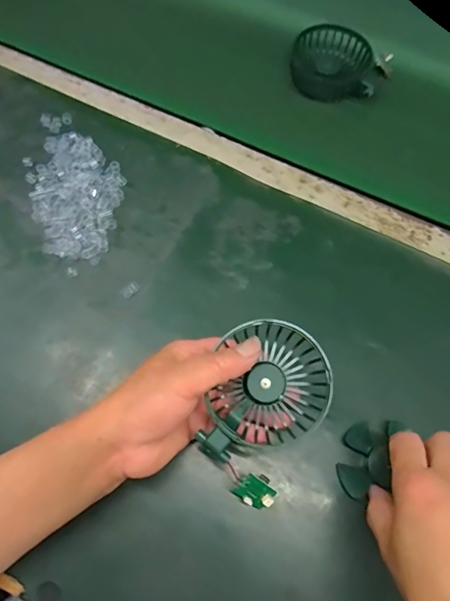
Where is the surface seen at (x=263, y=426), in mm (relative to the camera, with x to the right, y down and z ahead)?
(29, 95, 345)

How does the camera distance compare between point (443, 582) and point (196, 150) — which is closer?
point (443, 582)

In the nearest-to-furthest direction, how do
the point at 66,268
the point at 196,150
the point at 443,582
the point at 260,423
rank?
the point at 443,582, the point at 260,423, the point at 66,268, the point at 196,150

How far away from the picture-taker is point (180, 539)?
1.129 ft

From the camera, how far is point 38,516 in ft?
0.965

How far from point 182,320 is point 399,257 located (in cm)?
21.1

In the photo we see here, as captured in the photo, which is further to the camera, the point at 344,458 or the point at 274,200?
the point at 274,200

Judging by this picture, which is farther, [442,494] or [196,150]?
[196,150]

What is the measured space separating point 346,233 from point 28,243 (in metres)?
0.302

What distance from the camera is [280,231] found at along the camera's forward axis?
17.37 inches

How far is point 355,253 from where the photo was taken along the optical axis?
430 mm

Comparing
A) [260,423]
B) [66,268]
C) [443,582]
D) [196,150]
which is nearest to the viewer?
[443,582]

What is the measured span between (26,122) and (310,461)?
17.07 inches

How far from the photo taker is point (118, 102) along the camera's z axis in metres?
0.499

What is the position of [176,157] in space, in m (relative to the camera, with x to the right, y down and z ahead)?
(-0.050, -0.146, 0.467)

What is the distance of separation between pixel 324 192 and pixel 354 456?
0.834 feet

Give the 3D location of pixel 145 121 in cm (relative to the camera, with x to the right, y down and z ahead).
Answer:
(-8.6, -19.2, 49.0)

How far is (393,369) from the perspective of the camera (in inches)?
15.40

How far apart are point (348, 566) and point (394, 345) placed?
17.8 centimetres

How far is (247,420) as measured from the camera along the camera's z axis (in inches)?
13.60

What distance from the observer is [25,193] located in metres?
0.447

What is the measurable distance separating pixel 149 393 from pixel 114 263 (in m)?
0.169

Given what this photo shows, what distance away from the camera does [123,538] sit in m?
0.340
